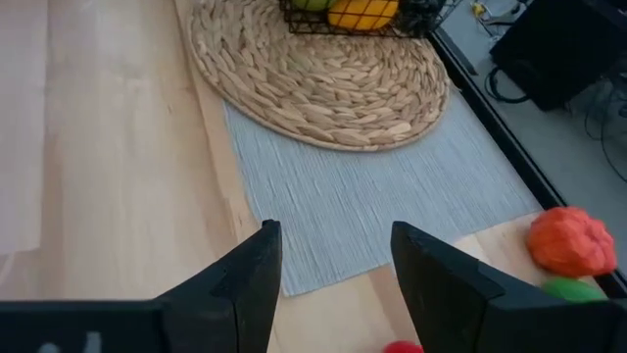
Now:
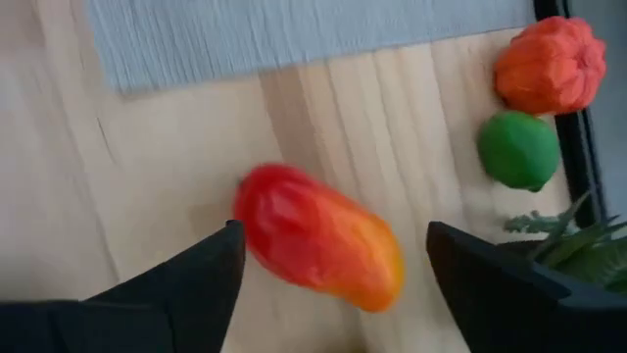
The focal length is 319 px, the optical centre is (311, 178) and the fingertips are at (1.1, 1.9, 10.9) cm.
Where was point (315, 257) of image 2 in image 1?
out of view
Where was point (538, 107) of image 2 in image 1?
[575, 273]
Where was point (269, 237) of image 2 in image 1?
out of view
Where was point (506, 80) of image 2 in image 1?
[541, 255]
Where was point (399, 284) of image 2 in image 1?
out of view
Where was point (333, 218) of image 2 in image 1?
out of view
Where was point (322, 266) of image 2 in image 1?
out of view
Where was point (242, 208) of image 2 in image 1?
out of view
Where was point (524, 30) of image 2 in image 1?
[539, 217]
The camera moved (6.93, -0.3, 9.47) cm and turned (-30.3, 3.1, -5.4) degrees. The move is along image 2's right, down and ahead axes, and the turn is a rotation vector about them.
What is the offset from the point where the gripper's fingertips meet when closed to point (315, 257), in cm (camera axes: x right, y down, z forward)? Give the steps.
Same point in image 1: out of view, so can't triangulate
Depth by eye ≈ 16.4 cm
Right of the camera = (x - centre x) × depth / focal length = (315 - 311) × 16.4 / 319 = 0.2 cm
Down from the camera = (y - centre y) × depth / focal length = (257 - 178) × 16.4 / 319 = 4.1 cm
From the fingertips = (right, down, depth) - fingertips = (0.2, 4.1, 16.4) - (1.1, 1.9, 10.9) = (-0.9, 2.2, 5.5) cm
Between the fingers? no
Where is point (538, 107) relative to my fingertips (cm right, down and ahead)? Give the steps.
Same point in image 1: (575, 273)
Lens distortion: small, but the parallax is too slight for a reliable depth
Depth by eye ≈ 25.2 cm
Right of the camera ≈ 18.1 cm
Down from the camera ≈ -5.7 cm
From the fingertips = (right, down, depth) - fingertips = (18.1, -5.7, 25.2) - (1.1, 1.9, 10.9) = (17.0, -7.6, 14.3) cm
Between the fingers? no
